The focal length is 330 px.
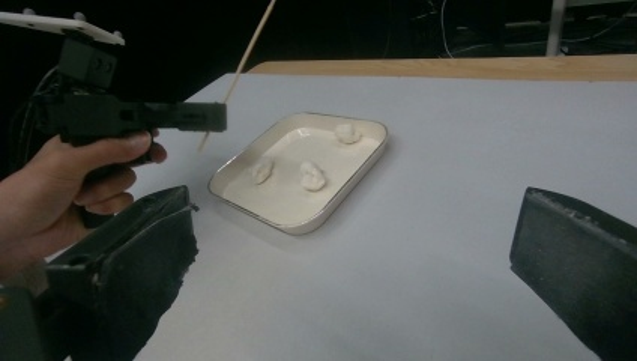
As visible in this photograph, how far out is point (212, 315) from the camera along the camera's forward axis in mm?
234

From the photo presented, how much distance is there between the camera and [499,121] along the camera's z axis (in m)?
0.30

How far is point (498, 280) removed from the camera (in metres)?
0.19

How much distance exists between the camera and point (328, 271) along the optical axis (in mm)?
233

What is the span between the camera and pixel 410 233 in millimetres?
236

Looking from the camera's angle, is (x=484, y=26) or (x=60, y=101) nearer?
(x=60, y=101)

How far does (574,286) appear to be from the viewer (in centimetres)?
7.1

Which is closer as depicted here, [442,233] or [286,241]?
[442,233]

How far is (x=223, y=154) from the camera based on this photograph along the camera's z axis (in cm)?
41.6

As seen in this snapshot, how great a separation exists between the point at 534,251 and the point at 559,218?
0.01 meters

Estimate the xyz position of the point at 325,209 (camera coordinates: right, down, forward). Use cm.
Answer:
(0.6, 2.3, 25.7)

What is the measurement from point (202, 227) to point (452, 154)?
0.793 feet

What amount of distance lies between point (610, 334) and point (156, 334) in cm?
25.7

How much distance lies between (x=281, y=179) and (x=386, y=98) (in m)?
0.17

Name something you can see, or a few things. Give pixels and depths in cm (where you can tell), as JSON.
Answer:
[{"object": "slanting skewer", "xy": [248, 50]}, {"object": "tray", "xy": [284, 199], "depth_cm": 30.6}]

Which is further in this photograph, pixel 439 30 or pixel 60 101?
pixel 439 30

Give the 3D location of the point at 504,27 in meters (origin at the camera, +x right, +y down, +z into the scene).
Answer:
(0.887, -0.726, 1.545)

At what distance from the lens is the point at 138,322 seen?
0.07 m
